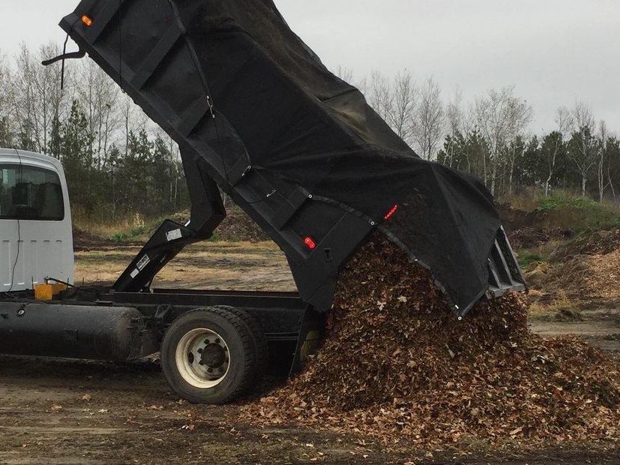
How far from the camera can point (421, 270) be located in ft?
19.9

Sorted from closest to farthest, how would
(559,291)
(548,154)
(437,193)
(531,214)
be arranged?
1. (437,193)
2. (559,291)
3. (531,214)
4. (548,154)

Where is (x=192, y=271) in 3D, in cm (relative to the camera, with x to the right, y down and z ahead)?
(-362, 119, 2314)

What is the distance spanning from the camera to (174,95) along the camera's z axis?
678 cm

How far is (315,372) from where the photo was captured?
20.7 feet

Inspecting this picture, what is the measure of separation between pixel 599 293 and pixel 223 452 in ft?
44.4

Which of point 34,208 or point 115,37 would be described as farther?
point 34,208

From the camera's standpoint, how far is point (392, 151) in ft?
21.2

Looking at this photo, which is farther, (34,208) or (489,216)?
(34,208)

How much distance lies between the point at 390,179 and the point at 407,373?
1552 mm

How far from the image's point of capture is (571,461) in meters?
5.22

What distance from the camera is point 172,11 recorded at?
6663 mm

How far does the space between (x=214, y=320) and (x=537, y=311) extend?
376 inches

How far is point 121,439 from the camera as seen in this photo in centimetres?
566

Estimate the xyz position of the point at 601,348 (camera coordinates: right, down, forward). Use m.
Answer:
(3.99, 1.59, 10.65)

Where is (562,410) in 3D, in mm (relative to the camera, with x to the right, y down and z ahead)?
(1913, 1352, 5883)

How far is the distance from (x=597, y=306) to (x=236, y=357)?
1117 centimetres

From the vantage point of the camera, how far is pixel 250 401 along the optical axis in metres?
6.80

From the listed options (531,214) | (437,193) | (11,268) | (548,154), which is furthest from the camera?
(548,154)

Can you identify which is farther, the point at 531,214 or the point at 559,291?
the point at 531,214

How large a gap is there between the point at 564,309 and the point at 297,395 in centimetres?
957

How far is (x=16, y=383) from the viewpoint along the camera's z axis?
25.7ft

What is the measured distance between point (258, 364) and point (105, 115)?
157ft
